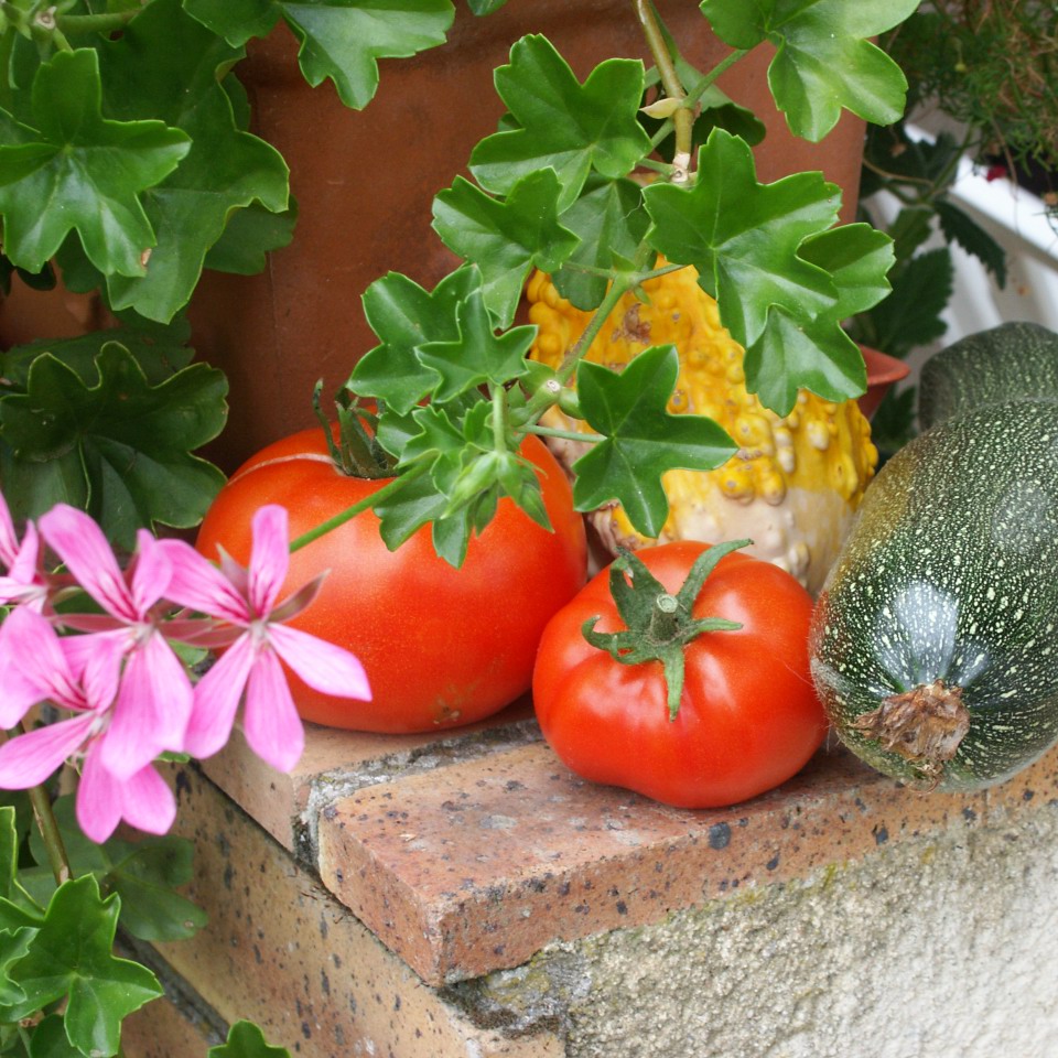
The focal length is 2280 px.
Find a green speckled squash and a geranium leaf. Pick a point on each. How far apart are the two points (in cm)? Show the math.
Green speckled squash: pixel (992, 570), depth ≈ 57.1 cm
Geranium leaf: pixel (746, 236), depth ≈ 53.5 cm
Offset in the image plane ≈ 10.1 cm
Depth offset = 57.1 − 53.5 = 3.6 cm
Total distance = √(offset in the image plane² + depth offset²) = √(10.1² + 3.6²) = 10.7 cm
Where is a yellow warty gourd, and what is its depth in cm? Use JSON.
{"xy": [772, 454], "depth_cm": 65.0}
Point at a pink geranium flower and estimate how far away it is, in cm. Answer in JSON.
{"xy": [127, 636], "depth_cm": 44.5}
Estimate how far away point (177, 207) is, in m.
0.57
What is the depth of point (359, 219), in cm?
64.3
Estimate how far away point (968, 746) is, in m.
0.56
